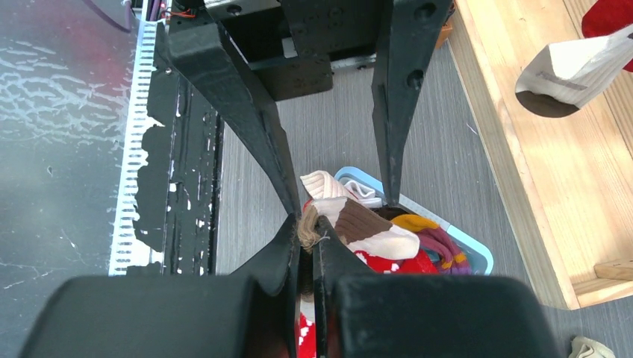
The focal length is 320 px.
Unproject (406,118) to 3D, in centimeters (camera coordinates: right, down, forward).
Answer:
(4.5, -3.1, 15.6)

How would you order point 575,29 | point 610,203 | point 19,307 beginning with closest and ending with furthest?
1. point 19,307
2. point 610,203
3. point 575,29

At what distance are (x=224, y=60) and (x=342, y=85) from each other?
1.300 feet

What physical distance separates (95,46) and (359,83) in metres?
0.401

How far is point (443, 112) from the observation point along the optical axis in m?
0.495

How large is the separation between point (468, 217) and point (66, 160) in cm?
57.0

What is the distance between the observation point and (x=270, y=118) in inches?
6.34

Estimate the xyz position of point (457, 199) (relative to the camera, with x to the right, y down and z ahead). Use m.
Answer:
(0.211, 0.024, 0.468)

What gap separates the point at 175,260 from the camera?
0.426m

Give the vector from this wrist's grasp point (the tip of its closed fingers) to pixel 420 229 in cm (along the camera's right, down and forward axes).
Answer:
(13.0, 3.7, 23.0)

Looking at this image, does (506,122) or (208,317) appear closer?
(208,317)

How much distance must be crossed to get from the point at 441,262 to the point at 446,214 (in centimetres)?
10.1

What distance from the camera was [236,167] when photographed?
459 mm

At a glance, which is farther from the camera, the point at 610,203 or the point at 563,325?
the point at 610,203

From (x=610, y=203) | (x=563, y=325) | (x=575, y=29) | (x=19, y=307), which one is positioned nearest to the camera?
(x=19, y=307)

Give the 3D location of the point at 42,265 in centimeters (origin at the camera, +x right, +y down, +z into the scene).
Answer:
(-34.9, 10.7, 41.3)

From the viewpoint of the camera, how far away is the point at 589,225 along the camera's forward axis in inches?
18.40

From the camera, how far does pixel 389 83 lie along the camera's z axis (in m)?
0.140

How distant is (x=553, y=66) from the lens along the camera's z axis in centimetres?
29.2

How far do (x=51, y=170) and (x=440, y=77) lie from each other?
1.911ft

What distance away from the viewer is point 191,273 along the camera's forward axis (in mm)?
423

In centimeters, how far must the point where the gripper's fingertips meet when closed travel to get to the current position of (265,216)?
30.6

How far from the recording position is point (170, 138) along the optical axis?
45.8 cm

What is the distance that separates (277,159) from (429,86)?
0.416 metres

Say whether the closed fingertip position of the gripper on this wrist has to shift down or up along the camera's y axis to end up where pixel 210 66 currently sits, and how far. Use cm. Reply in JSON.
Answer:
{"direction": "up", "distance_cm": 6.3}

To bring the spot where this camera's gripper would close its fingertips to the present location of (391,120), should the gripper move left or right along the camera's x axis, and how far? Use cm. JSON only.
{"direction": "right", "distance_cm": 4.1}

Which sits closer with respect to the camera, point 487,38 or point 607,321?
point 607,321
